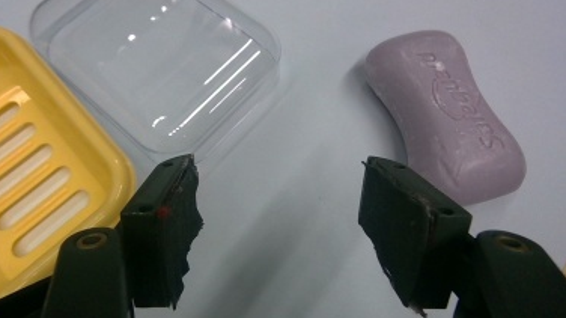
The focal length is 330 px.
Input: Between the lid at [157, 70] and the soap dish at [2, 177], what's closest to the camera?
Output: soap dish
Input: If you measured the soap bar at [447, 115] with a tape, what would you get along its longest side? (in cm) Number only.
Output: 8.9
Input: What is the distance between the camera and the soap bar at [447, 115]? (in cm) Number only.
Output: 14.7
